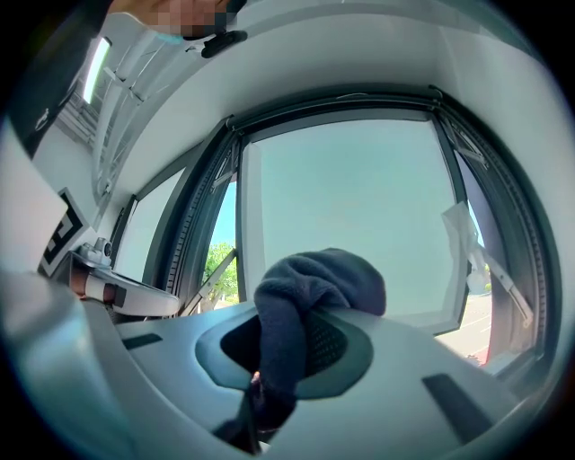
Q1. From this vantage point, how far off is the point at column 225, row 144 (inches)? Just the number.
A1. 16.3

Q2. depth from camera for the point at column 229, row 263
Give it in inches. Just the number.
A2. 17.2

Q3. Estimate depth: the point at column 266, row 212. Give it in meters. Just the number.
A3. 0.487

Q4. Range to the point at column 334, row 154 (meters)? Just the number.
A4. 0.422

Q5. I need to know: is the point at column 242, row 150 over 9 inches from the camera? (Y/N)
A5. Y

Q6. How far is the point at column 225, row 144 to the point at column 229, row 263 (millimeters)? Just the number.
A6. 429

